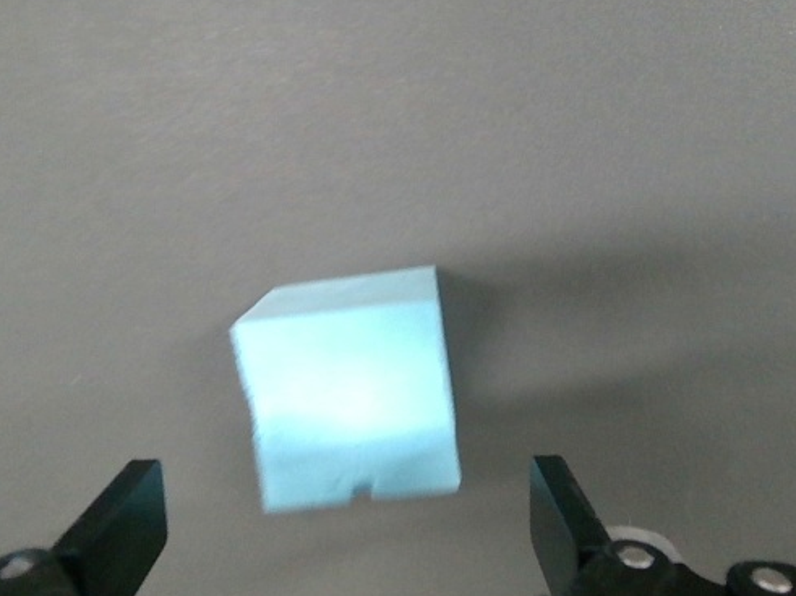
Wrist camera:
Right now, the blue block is 4cm from the gripper tips.
